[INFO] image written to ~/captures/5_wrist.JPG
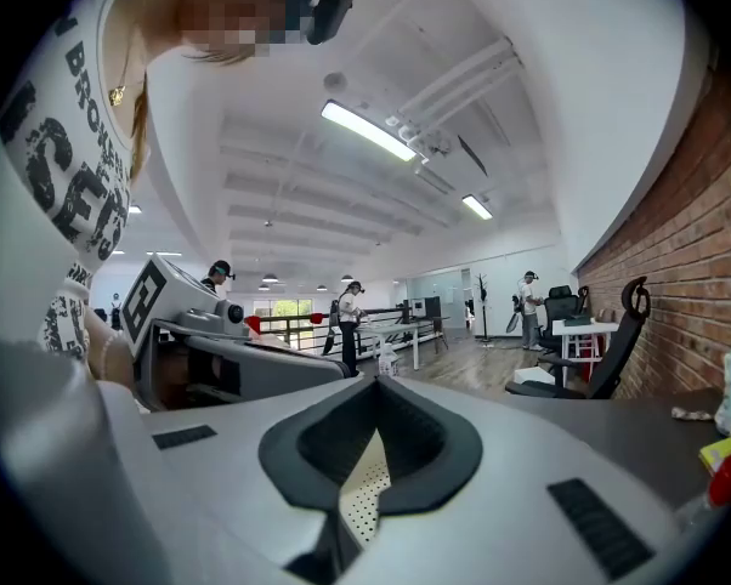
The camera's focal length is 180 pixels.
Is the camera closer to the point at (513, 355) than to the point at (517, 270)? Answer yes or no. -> Yes.
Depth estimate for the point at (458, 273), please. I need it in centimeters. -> Around 501 centimetres.
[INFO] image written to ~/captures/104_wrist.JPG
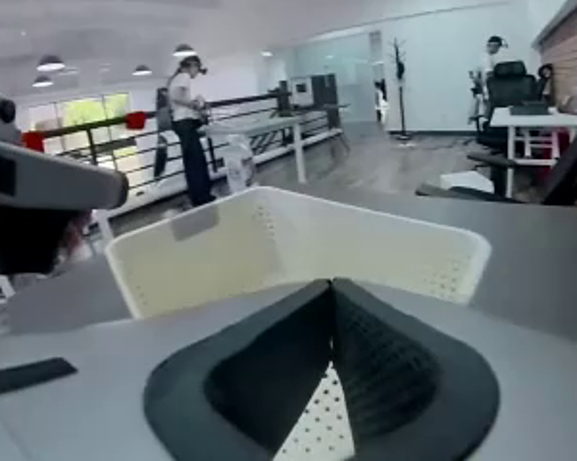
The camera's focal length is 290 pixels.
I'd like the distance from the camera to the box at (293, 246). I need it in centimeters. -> Around 48 centimetres.
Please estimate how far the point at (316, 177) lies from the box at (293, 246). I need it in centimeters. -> Around 306 centimetres.
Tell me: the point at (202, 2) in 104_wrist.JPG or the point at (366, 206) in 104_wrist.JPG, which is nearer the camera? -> The point at (366, 206) in 104_wrist.JPG.
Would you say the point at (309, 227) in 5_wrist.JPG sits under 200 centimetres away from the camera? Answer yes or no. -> No.
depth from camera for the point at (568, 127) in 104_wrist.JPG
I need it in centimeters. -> Around 105 centimetres.
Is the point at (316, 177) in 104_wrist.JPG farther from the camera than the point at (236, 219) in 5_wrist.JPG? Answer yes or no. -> No.
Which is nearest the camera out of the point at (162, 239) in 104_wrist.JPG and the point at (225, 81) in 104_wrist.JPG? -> The point at (162, 239) in 104_wrist.JPG.
